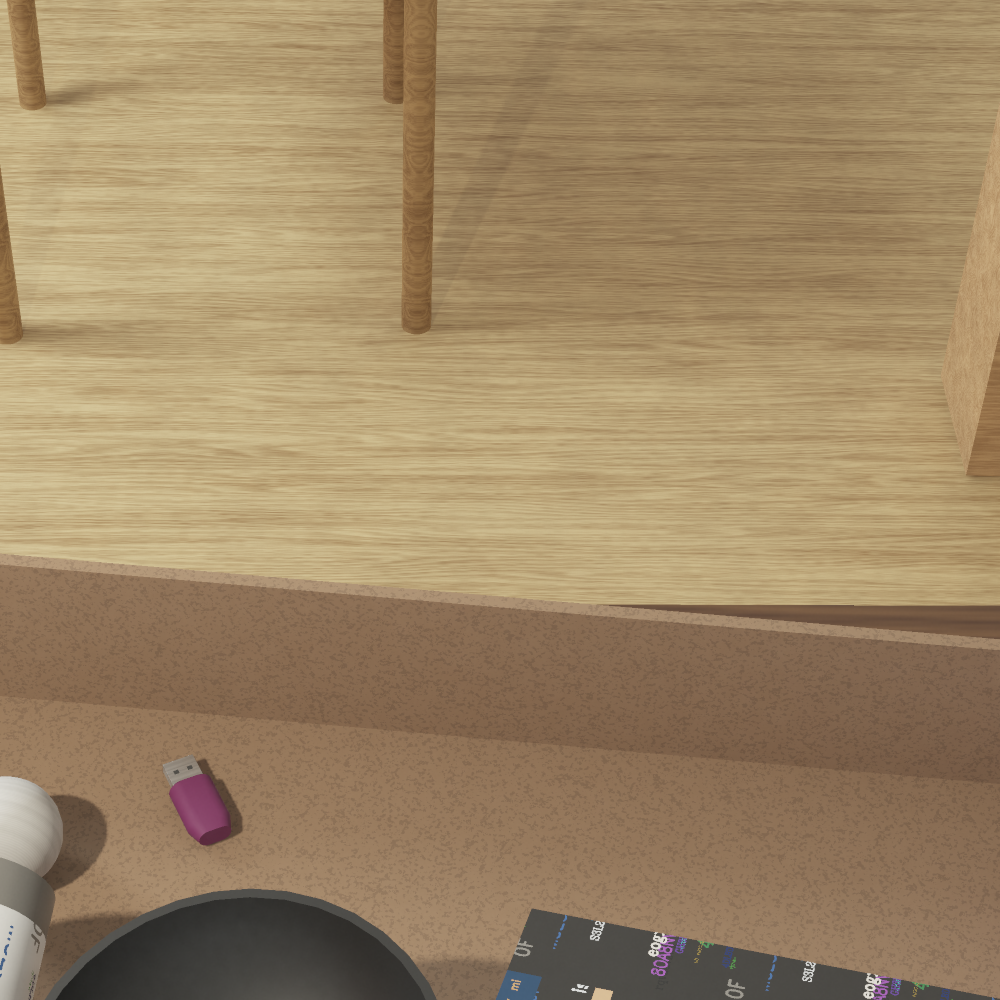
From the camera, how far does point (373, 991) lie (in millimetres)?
708

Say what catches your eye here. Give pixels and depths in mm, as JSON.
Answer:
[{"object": "USB stick", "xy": [197, 801], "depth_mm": 849}]

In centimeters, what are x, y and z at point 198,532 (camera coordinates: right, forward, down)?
(-25.7, 200.8, 2.8)

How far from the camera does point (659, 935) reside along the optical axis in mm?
740

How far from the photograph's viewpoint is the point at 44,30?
2.561 metres

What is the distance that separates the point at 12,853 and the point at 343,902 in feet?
0.382

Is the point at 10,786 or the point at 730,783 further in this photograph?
the point at 730,783

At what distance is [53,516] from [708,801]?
1238 millimetres

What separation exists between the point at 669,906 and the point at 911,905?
0.284 ft

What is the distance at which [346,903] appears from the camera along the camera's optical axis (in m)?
0.831

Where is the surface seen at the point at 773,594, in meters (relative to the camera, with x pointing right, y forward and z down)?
(0.230, 1.978, 0.079)

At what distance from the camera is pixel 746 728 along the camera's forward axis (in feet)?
2.859

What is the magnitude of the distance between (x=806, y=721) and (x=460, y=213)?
1.534 meters

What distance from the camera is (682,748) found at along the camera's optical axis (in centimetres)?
88.2

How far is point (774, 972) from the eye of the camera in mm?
726

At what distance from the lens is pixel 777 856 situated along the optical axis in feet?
2.797
